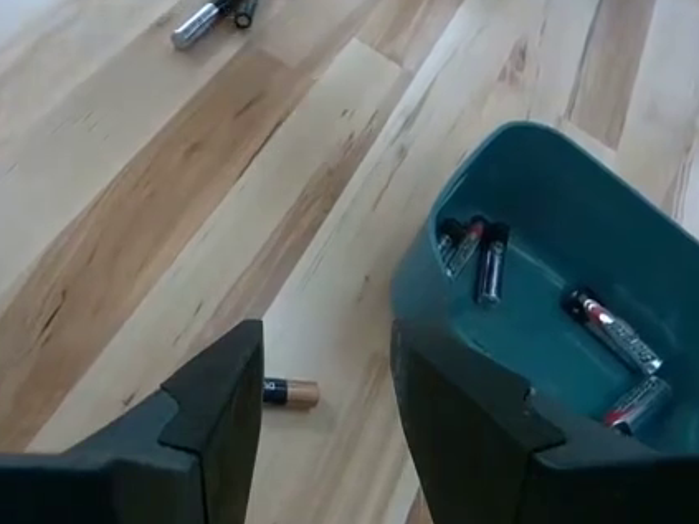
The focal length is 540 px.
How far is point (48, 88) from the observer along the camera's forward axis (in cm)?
23.0

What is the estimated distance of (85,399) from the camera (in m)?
0.185

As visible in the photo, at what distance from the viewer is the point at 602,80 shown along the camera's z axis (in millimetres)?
386

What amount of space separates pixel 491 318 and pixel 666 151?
20.8cm

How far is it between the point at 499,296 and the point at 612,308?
6.2cm

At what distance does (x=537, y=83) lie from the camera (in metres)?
0.359

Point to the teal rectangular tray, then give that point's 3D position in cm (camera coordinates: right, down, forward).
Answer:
(679,265), at (14.4, 0.1, 25.3)

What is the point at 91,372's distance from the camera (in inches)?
7.45

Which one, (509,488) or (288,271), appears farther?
(288,271)

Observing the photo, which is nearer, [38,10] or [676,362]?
[38,10]

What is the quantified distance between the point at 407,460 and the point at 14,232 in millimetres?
183

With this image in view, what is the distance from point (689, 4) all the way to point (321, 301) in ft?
1.487

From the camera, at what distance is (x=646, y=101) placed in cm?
39.4

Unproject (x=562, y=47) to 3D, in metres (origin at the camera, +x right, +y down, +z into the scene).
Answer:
(0.147, -0.150, 0.389)

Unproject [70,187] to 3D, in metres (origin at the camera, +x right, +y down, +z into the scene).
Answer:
(-0.119, -0.032, 0.215)

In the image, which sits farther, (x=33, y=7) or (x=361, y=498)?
(x=33, y=7)

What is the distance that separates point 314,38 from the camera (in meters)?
0.305

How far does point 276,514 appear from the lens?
19.4 centimetres
